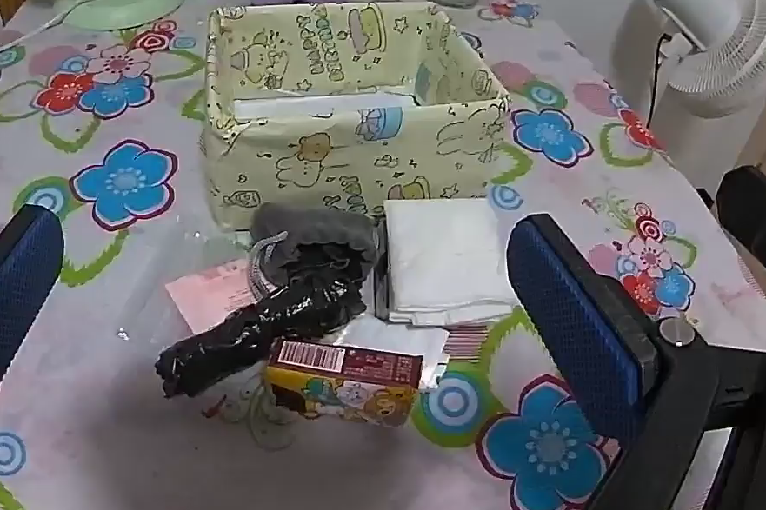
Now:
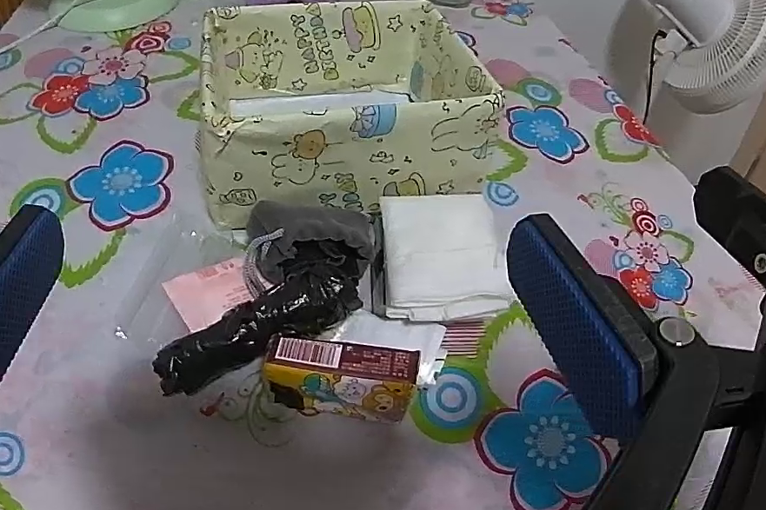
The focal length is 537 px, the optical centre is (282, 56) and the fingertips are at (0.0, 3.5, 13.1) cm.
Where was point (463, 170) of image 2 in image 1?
[468, 174]
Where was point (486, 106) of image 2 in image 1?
[492, 110]
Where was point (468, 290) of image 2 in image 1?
[471, 295]
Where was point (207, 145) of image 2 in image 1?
[211, 147]
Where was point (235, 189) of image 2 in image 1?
[239, 191]
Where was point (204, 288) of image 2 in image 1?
[207, 290]
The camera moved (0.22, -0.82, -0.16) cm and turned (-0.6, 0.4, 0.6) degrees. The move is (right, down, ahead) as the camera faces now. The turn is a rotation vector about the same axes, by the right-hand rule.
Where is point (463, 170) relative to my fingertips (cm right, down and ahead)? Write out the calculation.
In image 1: (468, 174)
Lens distortion: small
With the camera's turn undone = (468, 174) rotated by (0.6, -0.4, -0.6) degrees = (465, 166)
Parallax in y = 166 - 170 = -4 px, too small to triangulate
Depth by eye ≈ 35.4 cm
Right of the camera ≈ 12.7 cm
Down from the camera ≈ 8.0 cm
From the fingertips = (right, down, depth) - fingertips = (12.7, 8.0, 35.4) - (0.0, 3.5, 13.1) = (12.7, 4.5, 22.3) cm
Would the fingertips close on that exact spot? no
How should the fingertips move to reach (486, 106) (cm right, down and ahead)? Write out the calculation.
In image 1: (492, 110)
Lens distortion: small
With the camera's turn undone = (492, 110) rotated by (0.6, -0.4, -0.6) degrees = (488, 102)
Parallax in y = 102 - 106 = -4 px, too small to triangulate
Depth by eye ≈ 32.9 cm
Right of the camera ≈ 13.2 cm
Down from the camera ≈ 3.2 cm
From the fingertips = (right, down, depth) - fingertips = (13.2, 3.2, 32.9) - (0.0, 3.5, 13.1) = (13.2, -0.3, 19.8) cm
Would the fingertips close on that exact spot? no
